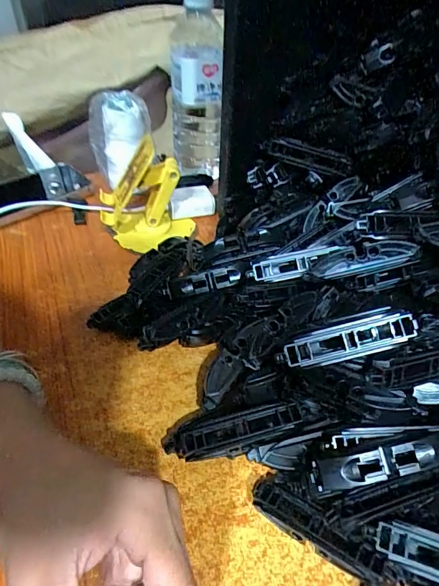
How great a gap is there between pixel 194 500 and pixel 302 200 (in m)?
0.27

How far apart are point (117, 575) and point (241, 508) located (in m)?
0.09

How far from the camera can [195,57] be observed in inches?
18.32

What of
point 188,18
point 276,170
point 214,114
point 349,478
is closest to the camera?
point 349,478

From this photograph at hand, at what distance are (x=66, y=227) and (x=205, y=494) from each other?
336mm

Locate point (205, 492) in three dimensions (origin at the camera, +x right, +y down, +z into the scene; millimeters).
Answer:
(-9, 125, 251)

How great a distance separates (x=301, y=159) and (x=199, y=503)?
297mm

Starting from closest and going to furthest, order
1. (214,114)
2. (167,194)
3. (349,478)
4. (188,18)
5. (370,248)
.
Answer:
(349,478) → (370,248) → (167,194) → (214,114) → (188,18)

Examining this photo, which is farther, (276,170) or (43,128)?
(43,128)

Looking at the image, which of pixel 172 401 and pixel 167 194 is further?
pixel 167 194

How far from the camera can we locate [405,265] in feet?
0.94

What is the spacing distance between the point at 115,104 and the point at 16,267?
0.21m

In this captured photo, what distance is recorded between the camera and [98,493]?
0.535 ft

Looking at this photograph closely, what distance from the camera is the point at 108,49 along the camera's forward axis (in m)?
0.83

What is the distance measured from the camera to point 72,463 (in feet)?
0.58

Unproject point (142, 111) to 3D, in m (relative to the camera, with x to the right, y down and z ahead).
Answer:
(-0.088, -0.206, 0.453)

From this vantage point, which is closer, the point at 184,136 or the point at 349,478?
the point at 349,478

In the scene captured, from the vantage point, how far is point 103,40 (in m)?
0.84

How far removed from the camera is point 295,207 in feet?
1.23

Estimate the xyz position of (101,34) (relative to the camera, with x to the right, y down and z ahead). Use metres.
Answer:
(-0.246, -0.541, 0.837)

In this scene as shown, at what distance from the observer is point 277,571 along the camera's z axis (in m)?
0.22

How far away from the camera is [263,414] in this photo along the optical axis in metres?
0.25

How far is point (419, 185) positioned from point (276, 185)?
0.13 metres
